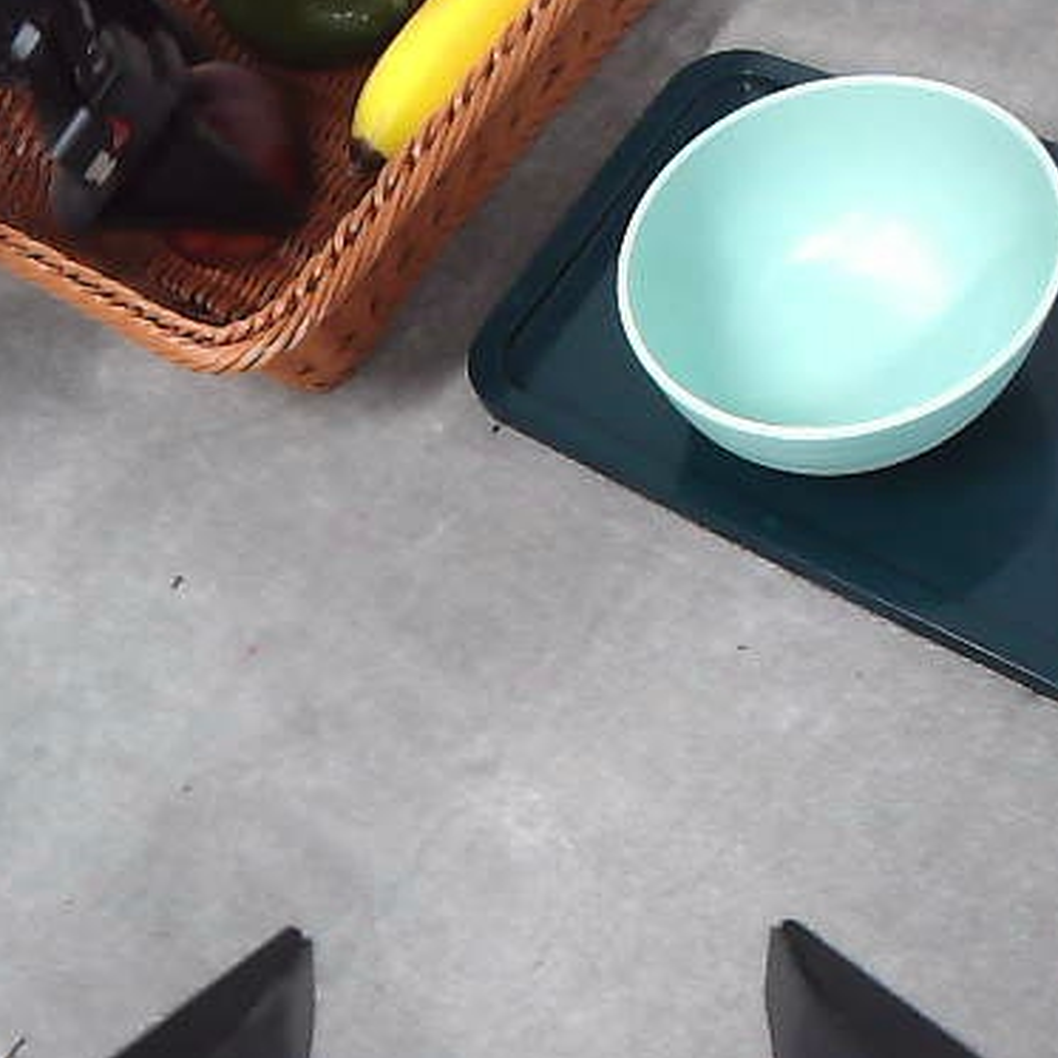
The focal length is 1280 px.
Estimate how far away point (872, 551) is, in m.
0.372
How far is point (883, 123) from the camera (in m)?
0.372
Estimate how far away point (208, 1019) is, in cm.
10.1
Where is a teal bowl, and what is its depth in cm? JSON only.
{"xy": [841, 268], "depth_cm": 40.0}
